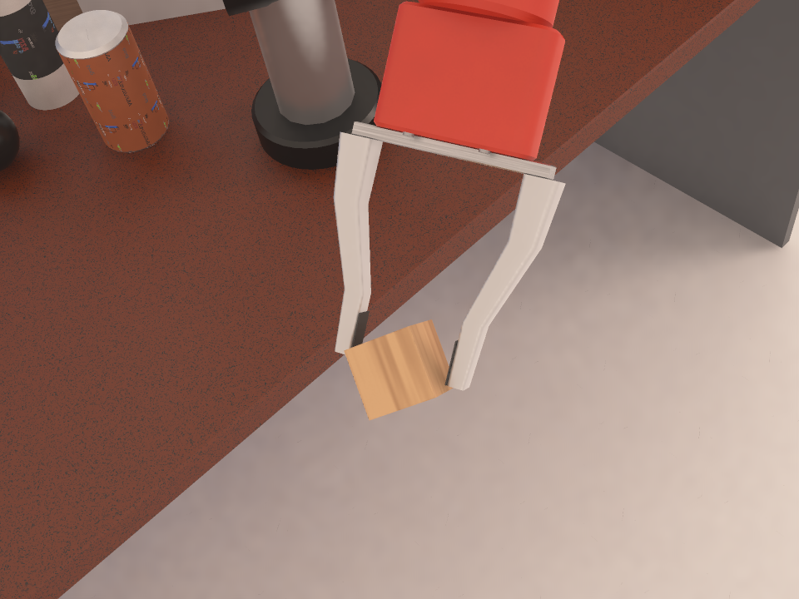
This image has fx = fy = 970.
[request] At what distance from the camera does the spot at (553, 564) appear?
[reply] 126.5 cm
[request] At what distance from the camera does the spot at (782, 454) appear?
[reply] 131.3 cm
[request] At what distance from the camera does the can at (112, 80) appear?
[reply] 86.3 cm
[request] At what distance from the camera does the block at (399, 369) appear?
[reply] 41.3 cm
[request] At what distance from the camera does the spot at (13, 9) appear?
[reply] 89.9 cm
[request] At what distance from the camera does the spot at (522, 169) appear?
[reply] 39.9 cm
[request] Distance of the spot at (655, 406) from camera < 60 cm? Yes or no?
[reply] No
